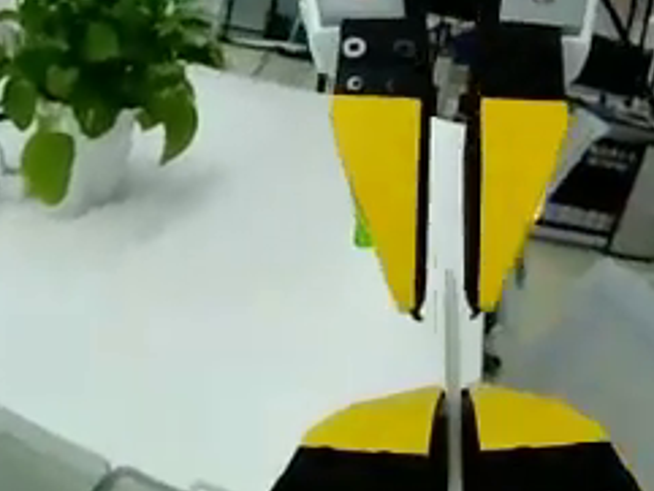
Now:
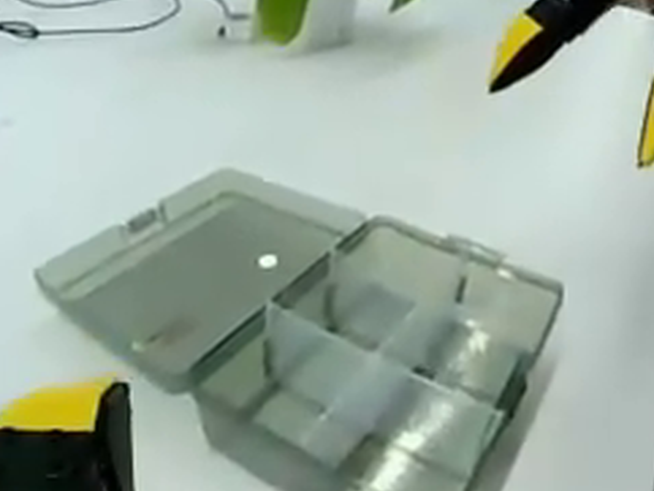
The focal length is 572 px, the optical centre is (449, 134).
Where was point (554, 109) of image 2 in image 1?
[338, 267]
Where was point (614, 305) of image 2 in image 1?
out of view
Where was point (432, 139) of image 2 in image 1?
[199, 325]
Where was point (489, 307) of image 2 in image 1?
out of view
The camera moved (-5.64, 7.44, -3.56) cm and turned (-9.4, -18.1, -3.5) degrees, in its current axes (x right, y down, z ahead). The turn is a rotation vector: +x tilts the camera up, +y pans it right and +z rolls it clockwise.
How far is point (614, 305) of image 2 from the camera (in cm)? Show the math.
Match in image 1: out of view, so can't triangulate
Depth ≈ 35.7 cm
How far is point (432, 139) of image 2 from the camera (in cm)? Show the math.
Match in image 1: (199, 325)
Lens distortion: too large to triangulate
Depth ≈ 55.2 cm
